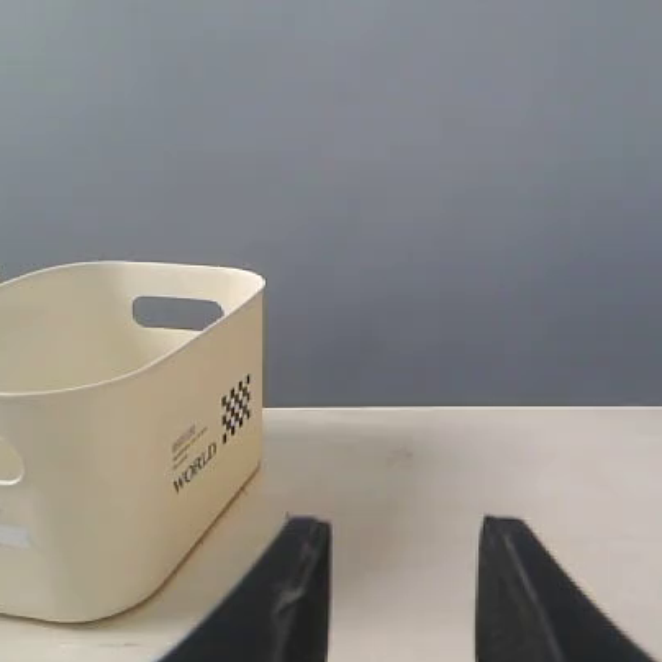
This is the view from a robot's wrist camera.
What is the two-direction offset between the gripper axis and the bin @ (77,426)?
Move the gripper 158mm left and 97mm down.
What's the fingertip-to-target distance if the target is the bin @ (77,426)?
It's 318mm.
